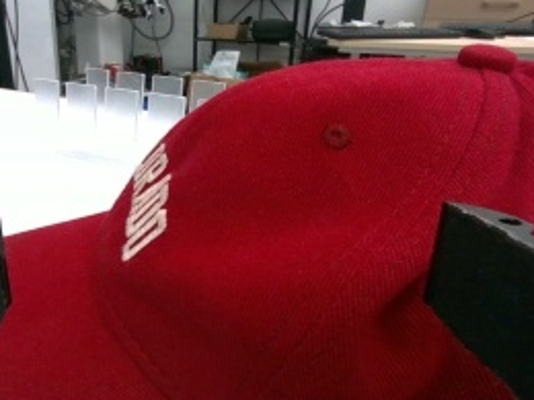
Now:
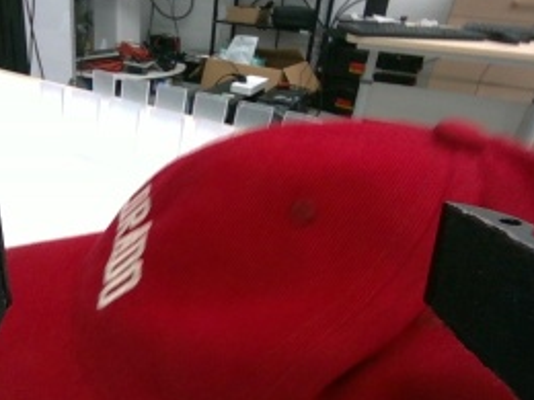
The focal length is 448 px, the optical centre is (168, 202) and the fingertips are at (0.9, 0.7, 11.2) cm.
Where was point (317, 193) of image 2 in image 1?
[350, 116]
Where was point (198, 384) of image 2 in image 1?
[243, 321]
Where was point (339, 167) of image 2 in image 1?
[369, 90]
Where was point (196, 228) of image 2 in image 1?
[222, 168]
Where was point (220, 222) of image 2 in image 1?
[248, 158]
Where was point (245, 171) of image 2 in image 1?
[269, 104]
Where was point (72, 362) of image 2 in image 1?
[97, 325]
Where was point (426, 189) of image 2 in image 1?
[463, 103]
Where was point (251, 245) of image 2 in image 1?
[285, 175]
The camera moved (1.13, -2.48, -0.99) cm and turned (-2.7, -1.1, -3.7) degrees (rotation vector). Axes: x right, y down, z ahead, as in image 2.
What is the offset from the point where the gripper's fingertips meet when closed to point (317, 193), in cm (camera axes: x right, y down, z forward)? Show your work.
In image 1: (350, 116)
Lens distortion: small
Corrected for the turn = (350, 116) rotated by (2.7, 1.1, 3.7) degrees = (368, 106)
Parallax in y = 106 - 193 = -87 px
Pixels from centre = 106 - 202 = -96 px
Depth = (focal length * move down - pixels from centre * move ahead) / parallax = (448 * (-2.48) - (-96) * (-0.99)) / (-87) = (-1111.04 - 95.04) / (-87) = -1206.08 / (-87) = 13.9 cm
Right of the camera = (x - centre x) * depth / focal length = (317 - 168) * 13.9 / 448 = 4.6 cm
Down from the camera = (y - centre y) * depth / focal length = (193 - 202) * 13.9 / 448 = -0.3 cm
Offset = (right, down, depth) - fingertips = (4.6, -0.3, 13.9) - (0.9, 0.7, 11.2) = (3.7, -1.0, 2.7) cm
Would the fingertips close on that exact spot? no
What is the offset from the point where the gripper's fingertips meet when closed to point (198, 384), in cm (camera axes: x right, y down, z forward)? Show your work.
In image 1: (243, 321)
Lens distortion: small
Corrected for the turn = (243, 321) rotated by (2.7, 1.1, 3.7) degrees = (244, 304)
Parallax in y = 304 - 384 = -80 px
Pixels from centre = 304 - 202 = 102 px
Depth = (focal length * move down - pixels from centre * move ahead) / parallax = (448 * (-2.48) - 102 * (-0.99)) / (-80) = (-1111.04 - (-100.98)) / (-80) = -1010.06 / (-80) = 12.6 cm
Right of the camera = (x - centre x) * depth / focal length = (198 - 168) * 12.6 / 448 = 0.8 cm
Down from the camera = (y - centre y) * depth / focal length = (384 - 202) * 12.6 / 448 = 5.1 cm
Offset = (right, down, depth) - fingertips = (0.8, 5.1, 12.6) - (0.9, 0.7, 11.2) = (-0.1, 4.4, 1.4) cm
Would the fingertips close on that exact spot? no
